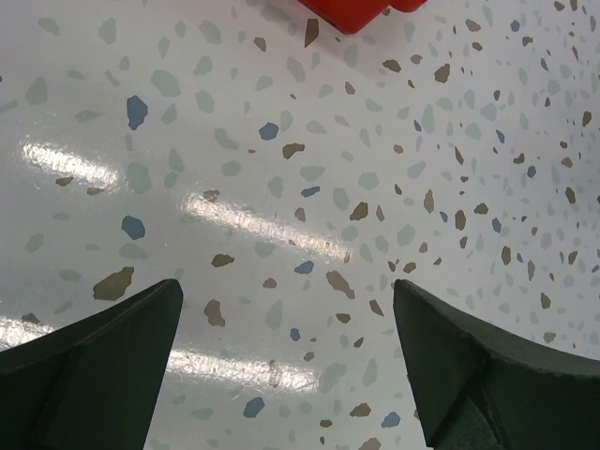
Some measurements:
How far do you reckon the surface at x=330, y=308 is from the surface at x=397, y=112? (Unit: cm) 17.6 centimetres
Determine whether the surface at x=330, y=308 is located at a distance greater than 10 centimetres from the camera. Yes
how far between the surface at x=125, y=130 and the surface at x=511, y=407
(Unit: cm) 24.0 centimetres
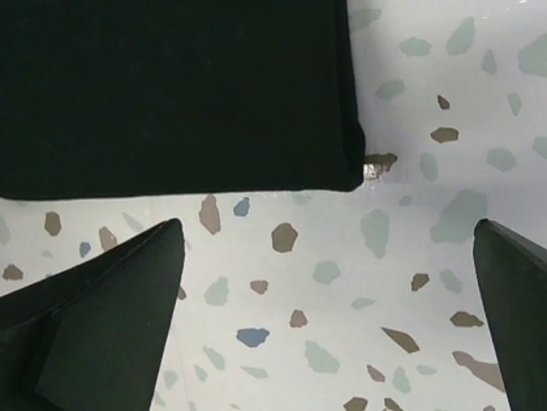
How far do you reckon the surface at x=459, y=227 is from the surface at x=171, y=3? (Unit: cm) 14.8 centimetres
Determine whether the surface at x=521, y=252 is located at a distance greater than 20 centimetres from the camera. No
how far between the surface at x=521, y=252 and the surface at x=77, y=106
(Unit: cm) 21.0 centimetres
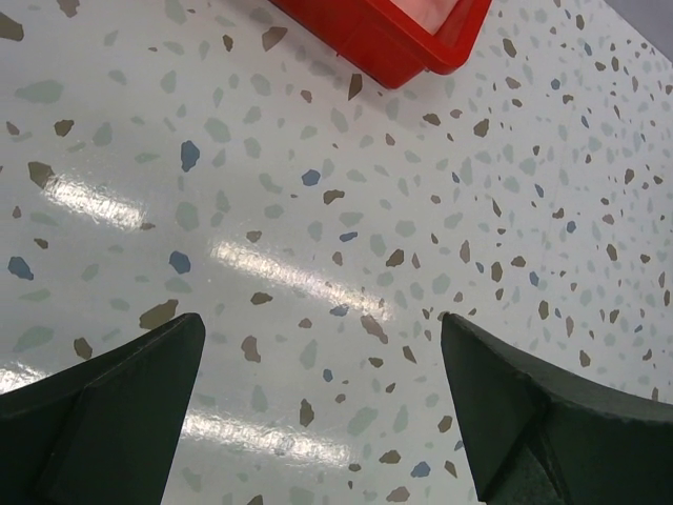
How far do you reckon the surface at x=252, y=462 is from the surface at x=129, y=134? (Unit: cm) 23.4 centimetres
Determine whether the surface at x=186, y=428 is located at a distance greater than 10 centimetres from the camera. Yes
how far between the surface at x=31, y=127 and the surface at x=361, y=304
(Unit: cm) 24.5 centimetres
